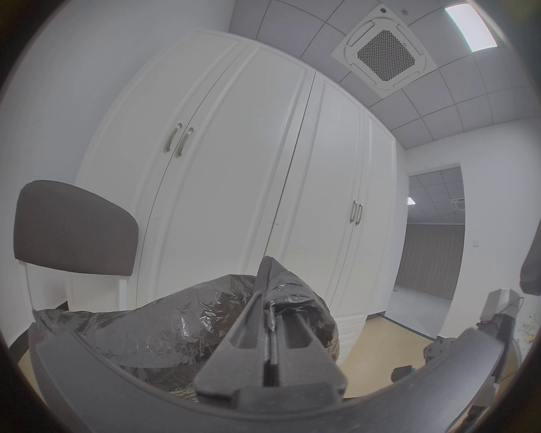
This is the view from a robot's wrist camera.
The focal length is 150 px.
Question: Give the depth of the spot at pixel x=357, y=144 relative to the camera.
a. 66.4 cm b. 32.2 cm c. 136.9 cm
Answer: a. 66.4 cm

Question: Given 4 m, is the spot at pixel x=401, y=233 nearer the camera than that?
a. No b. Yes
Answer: b. Yes

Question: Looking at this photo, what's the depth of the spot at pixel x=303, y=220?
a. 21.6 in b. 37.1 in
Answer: a. 21.6 in

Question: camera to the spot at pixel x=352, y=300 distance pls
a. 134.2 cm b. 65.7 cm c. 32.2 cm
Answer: b. 65.7 cm

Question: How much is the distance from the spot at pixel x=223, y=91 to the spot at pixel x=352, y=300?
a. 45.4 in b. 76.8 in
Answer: a. 45.4 in

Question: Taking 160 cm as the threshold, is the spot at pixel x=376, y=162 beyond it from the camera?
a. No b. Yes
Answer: a. No

